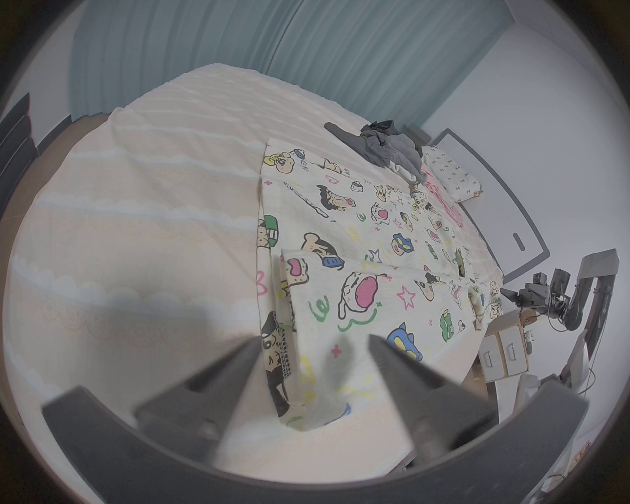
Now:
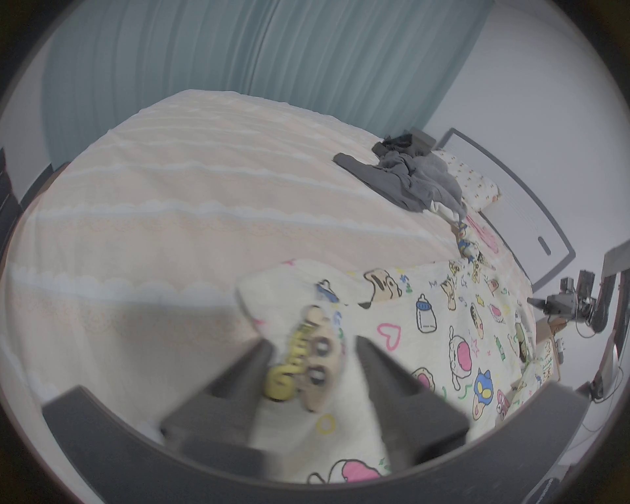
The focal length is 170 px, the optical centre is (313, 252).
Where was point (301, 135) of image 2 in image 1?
[305, 109]
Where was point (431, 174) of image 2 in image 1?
[397, 146]
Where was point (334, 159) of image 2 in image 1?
[324, 126]
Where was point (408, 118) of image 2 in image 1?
[408, 114]
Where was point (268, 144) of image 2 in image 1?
[283, 110]
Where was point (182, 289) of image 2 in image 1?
[247, 141]
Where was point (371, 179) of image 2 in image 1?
[346, 139]
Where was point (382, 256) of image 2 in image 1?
[337, 163]
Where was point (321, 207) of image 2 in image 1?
[308, 140]
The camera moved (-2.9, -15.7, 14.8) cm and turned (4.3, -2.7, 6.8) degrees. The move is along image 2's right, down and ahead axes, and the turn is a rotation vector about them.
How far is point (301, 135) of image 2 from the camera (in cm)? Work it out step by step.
In image 1: (305, 109)
Lens distortion: too large to triangulate
Depth ≈ 33.7 cm
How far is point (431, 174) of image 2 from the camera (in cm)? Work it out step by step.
In image 1: (397, 146)
Lens distortion: too large to triangulate
Depth ≈ 34.5 cm
